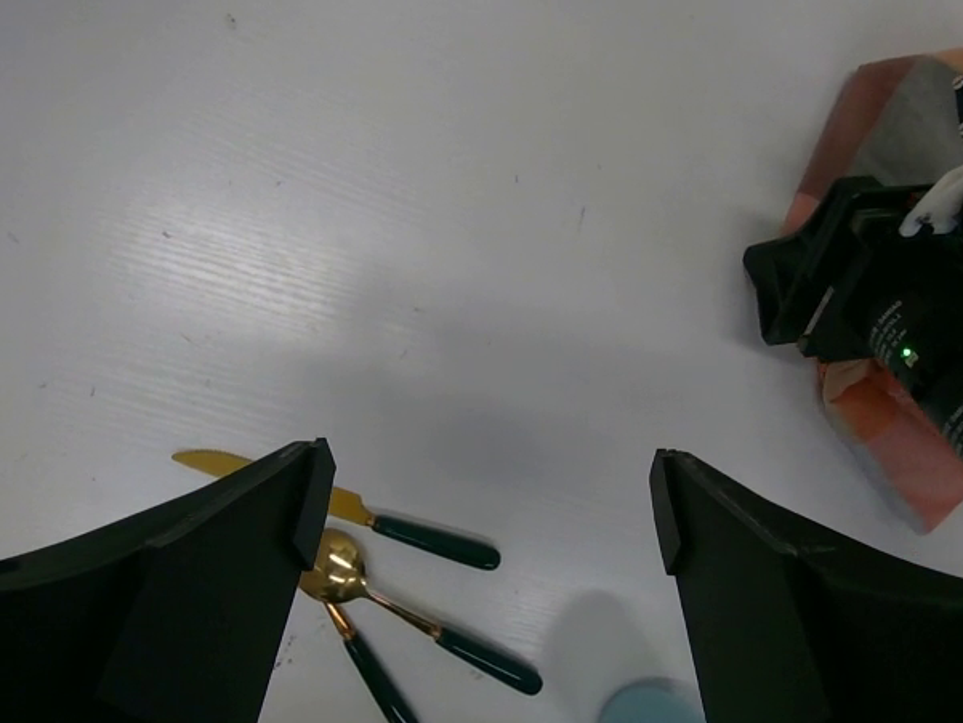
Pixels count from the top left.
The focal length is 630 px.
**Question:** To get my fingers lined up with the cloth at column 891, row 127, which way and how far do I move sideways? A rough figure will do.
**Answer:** Should be 242mm right.

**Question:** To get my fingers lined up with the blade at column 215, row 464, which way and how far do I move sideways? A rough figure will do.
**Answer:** Should be 161mm left.

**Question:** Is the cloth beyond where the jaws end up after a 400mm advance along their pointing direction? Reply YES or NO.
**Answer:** NO

